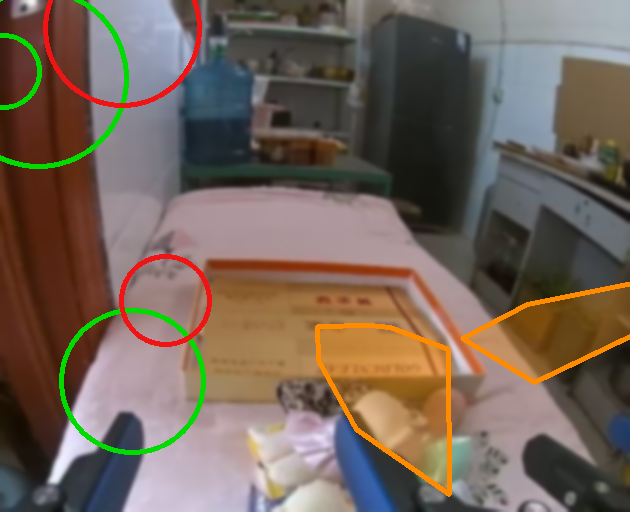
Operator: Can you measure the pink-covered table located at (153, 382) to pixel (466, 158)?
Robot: 2703 mm
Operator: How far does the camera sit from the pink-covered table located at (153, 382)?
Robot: 317 mm
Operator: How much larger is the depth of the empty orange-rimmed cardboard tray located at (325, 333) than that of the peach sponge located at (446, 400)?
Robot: 110 mm
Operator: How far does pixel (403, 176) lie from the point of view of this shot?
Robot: 2463 mm
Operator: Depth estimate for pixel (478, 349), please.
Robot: 438 mm
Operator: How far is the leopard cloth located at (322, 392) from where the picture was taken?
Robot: 272 mm
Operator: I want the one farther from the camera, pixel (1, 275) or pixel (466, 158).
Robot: pixel (466, 158)
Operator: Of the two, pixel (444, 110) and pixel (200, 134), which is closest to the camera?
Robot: pixel (200, 134)
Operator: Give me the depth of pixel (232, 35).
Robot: 2212 mm
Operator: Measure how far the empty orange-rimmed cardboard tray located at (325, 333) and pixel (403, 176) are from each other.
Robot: 2217 mm
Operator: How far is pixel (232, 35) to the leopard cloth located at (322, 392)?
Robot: 2568 mm
